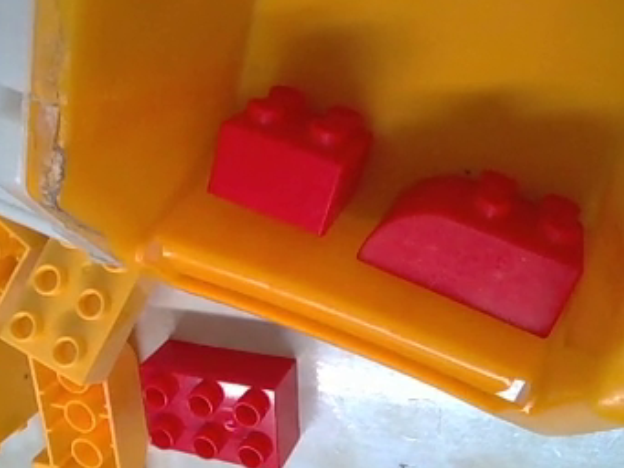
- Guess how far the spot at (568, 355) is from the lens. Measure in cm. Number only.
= 14.6
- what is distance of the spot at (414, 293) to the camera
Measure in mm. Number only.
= 170
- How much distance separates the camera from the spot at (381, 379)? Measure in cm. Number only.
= 22.4
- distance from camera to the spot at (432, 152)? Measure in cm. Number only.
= 19.2
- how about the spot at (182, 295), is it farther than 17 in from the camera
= No.
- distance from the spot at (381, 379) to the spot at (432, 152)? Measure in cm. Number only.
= 7.5
